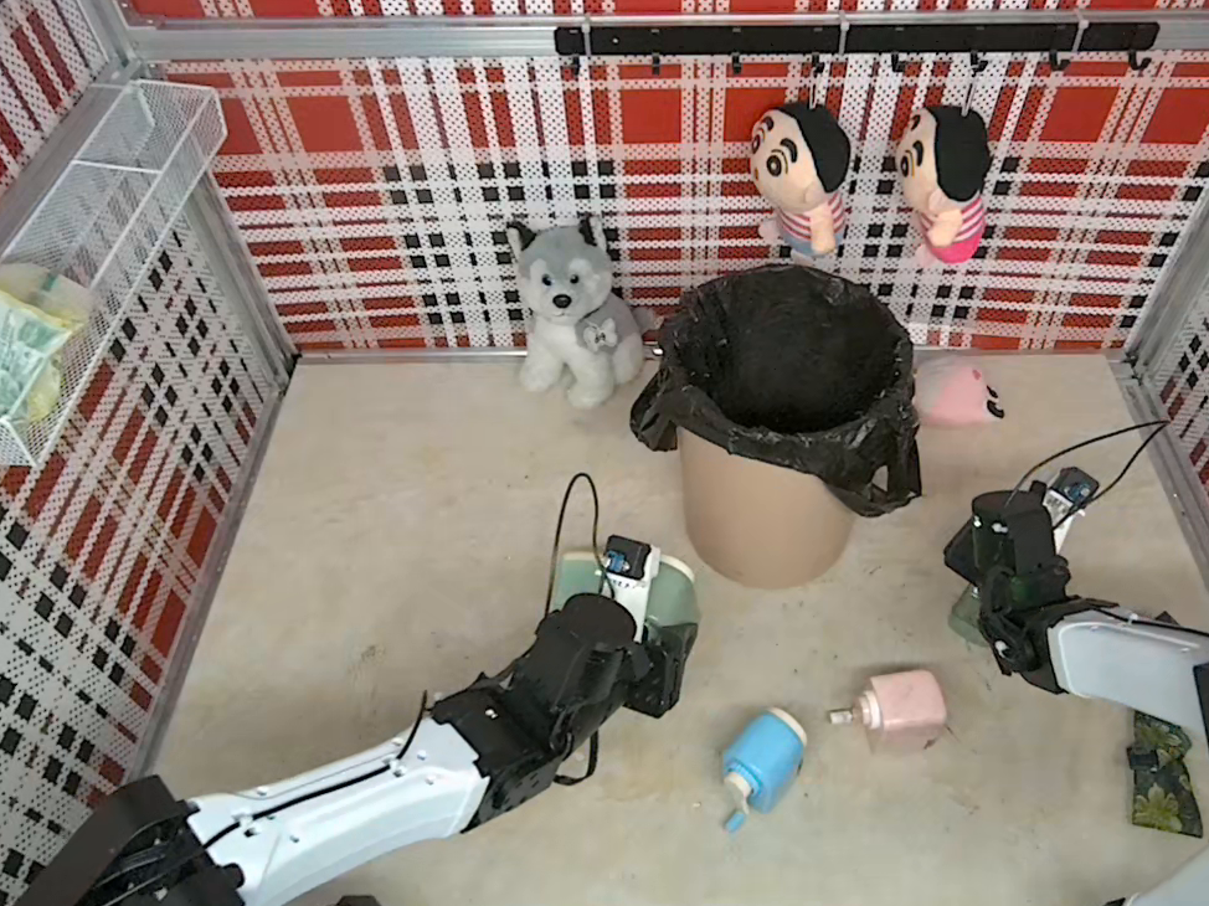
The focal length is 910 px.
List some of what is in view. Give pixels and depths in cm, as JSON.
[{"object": "grey husky plush", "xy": [585, 339], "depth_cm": 111.0}, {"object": "black trash bag", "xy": [791, 361], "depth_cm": 98.8}, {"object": "pink plush toy", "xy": [961, 397], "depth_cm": 109.6}]
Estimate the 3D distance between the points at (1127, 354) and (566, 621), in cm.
97.0
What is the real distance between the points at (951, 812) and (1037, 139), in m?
0.735
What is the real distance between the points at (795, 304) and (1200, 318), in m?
0.585
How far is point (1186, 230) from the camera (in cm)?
112.4
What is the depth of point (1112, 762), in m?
0.884
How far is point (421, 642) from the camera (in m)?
0.960
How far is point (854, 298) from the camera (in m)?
0.906
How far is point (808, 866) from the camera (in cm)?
82.5
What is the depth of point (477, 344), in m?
1.290
